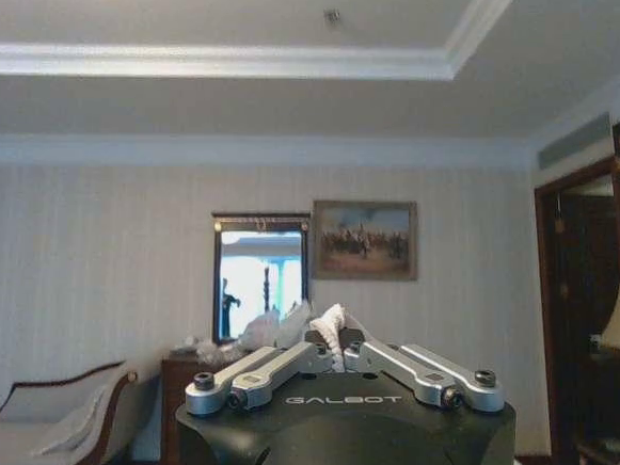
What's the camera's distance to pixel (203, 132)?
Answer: about 324.4 centimeters
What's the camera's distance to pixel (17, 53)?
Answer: about 231.7 centimeters
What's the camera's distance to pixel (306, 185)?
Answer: about 333.2 centimeters
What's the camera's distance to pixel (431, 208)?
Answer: about 334.1 centimeters
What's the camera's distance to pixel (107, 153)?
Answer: about 330.5 centimeters
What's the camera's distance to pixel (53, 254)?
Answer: about 317.5 centimeters
